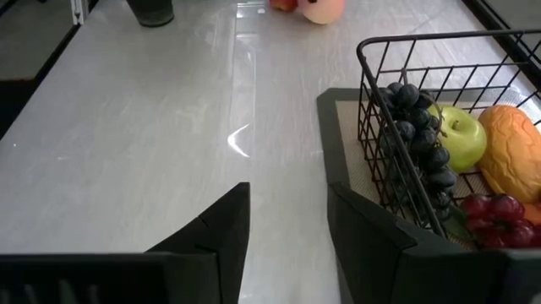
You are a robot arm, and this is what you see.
How far ahead of your fingertips is the orange wrinkled toy mango at 511,165, counting only the way the gripper faces?
13.8 cm
lateral offset of the yellow-green toy apple at 461,139 from the gripper fingers?
16.5 cm right
For alignment with the orange wrinkled toy mango at 511,165, what lateral step should the arm take?
21.3 cm right
